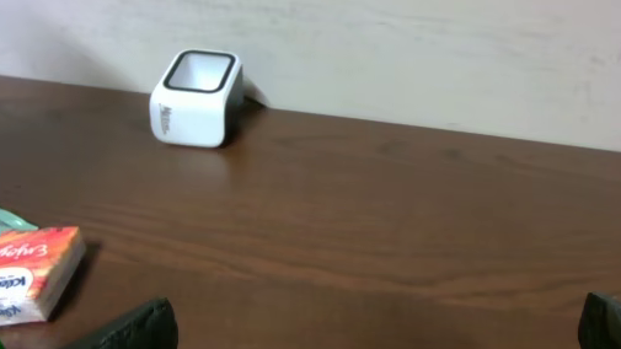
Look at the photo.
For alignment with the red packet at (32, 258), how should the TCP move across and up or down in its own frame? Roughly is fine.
9 in to the left and 3 in down

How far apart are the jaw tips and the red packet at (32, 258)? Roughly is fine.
~11 in

